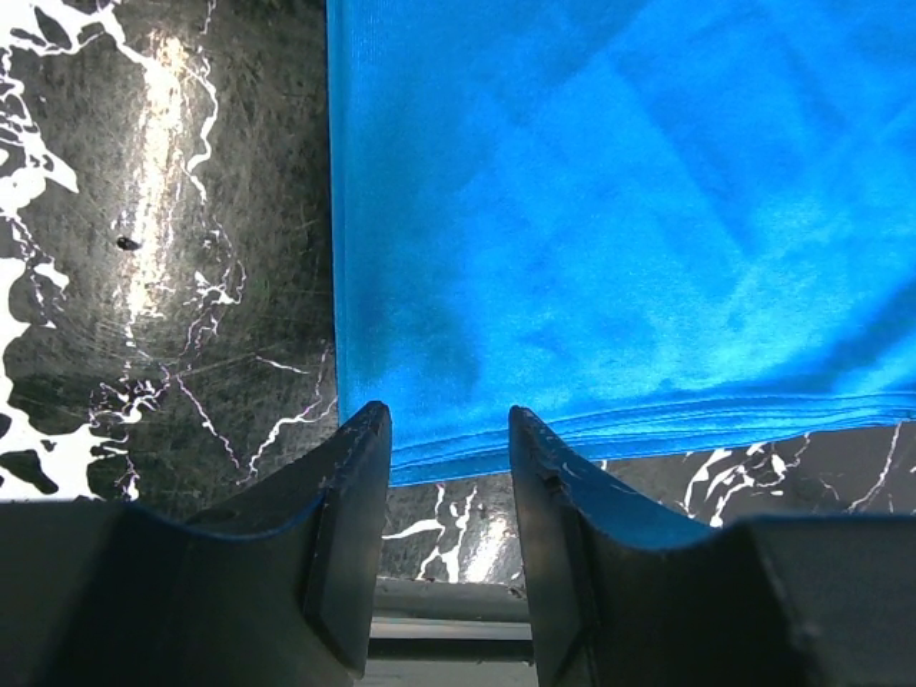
From the wrist camera view, is the blue napkin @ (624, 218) on the gripper's left side? Reply YES or NO.
Answer:
NO.
Tell me the along-axis distance from the gripper's tips to the blue napkin. No need to be exact.
Answer:
Approx. 57 millimeters.
